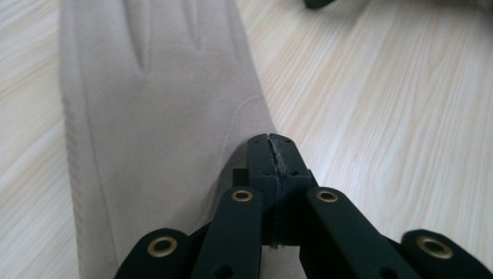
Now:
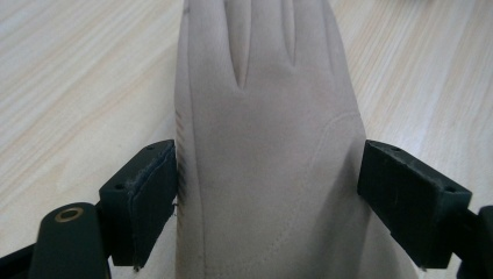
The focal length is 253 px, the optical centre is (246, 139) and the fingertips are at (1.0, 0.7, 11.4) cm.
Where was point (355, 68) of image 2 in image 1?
[270, 91]
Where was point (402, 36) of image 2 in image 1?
[319, 64]
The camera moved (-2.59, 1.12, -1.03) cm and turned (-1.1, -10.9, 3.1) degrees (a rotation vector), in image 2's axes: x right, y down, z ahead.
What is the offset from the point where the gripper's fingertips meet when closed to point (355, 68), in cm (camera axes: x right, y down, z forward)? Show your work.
In image 1: (270, 91)
Lens distortion: small
Without the rotation = (270, 91) rotated by (1.1, 10.9, -3.1) degrees = (317, 81)
Disparity in x = 317 − 355 = -38 px
Pixels from centre = 317 − 246 = 71 px
Depth = (focal length × move right − pixels from centre × move ahead) ÷ disparity = (253 × (-2.59) − 71 × (-1.03)) ÷ (-38) = (-655.27 − (-73.13)) ÷ (-38) = -582.14 ÷ (-38) = 15.3 cm
Right of the camera = (x − centre x) × depth ÷ focal length = (355 − 246) × 15.3 ÷ 253 = 6.6 cm
Down from the camera = (y − centre y) × depth ÷ focal length = (68 − 139) × 15.3 ÷ 253 = -4.3 cm
From the fingertips = (right, down, depth) − fingertips = (6.6, -4.3, 15.3) − (1.0, 0.7, 11.4) = (5.6, -5.0, 3.9) cm
Between the fingers? no
